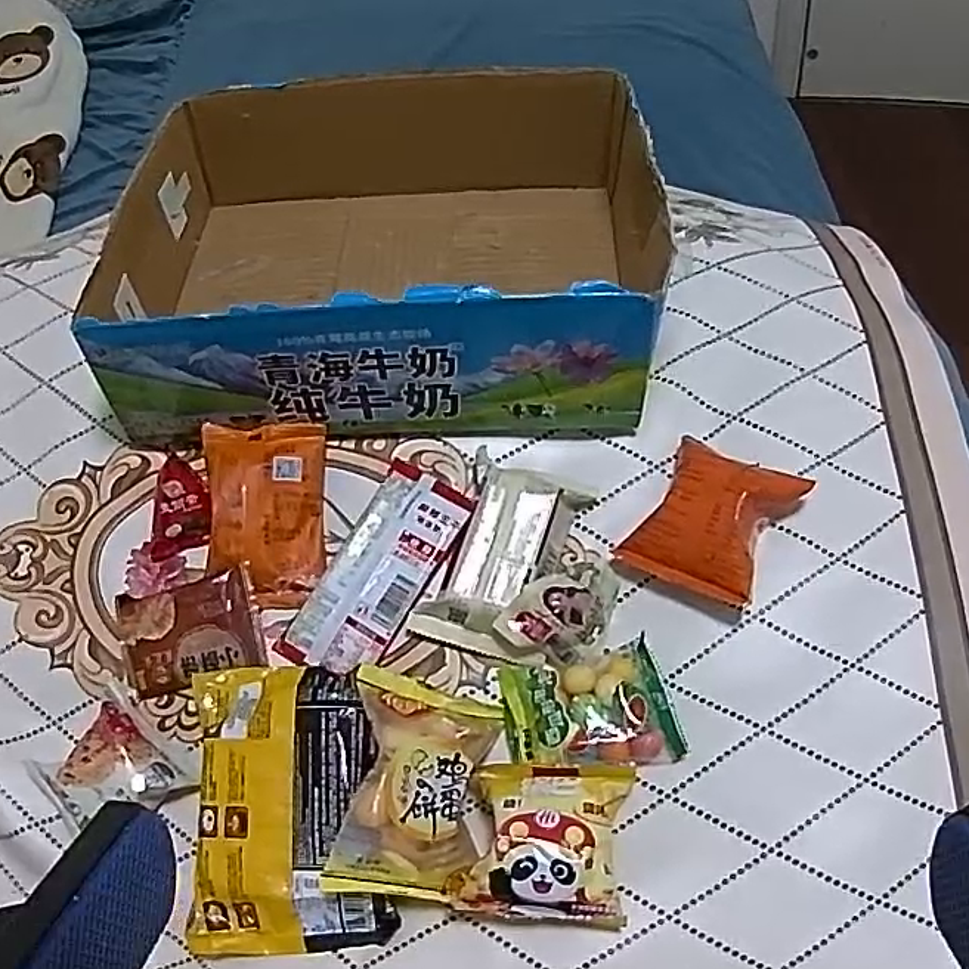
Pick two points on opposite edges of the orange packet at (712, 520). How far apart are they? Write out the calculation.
Actual size ≈ 6.0 cm
Edges: (673, 589), (746, 461)
Apparent size = sqrt((746 - 673)^2 + (589 - 461)^2) = 147 px
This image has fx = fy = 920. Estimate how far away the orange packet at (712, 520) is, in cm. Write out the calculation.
Distance = focal length * actual size / apparent size = 920 * 6.0 / 147 = 37.6 cm
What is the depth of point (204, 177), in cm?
45.8
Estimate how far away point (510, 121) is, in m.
0.448
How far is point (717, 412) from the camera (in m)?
0.400
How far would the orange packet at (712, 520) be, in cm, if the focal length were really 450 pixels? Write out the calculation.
Distance = focal length * actual size / apparent size = 450 * 6.0 / 147 = 18.4 cm
